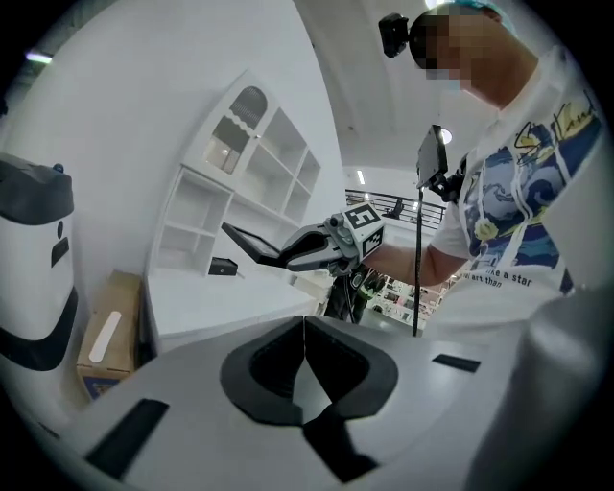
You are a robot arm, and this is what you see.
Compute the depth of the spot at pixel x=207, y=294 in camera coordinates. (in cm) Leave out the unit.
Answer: 54
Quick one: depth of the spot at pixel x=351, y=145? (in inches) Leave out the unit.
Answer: 180
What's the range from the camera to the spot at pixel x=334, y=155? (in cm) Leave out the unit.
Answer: 190
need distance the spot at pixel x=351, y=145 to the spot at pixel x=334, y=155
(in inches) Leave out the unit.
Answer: 150
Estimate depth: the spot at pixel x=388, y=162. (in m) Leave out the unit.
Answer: 4.29
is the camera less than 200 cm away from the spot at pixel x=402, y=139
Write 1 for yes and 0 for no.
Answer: 0
